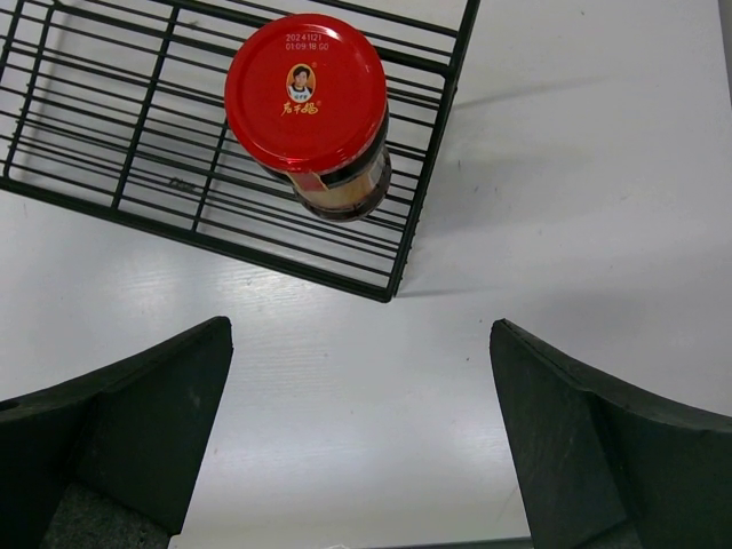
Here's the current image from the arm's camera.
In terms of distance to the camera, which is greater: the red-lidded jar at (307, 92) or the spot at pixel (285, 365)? the spot at pixel (285, 365)
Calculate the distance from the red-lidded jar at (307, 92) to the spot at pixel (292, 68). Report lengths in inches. roughly 0.5 inches
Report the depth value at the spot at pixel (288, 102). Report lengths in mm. roughly 179 millimeters
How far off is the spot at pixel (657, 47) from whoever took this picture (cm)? roughly 43.7 centimeters
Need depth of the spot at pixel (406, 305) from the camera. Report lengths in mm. roughly 448 millimeters
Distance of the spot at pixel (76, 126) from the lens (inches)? roughly 18.5 inches
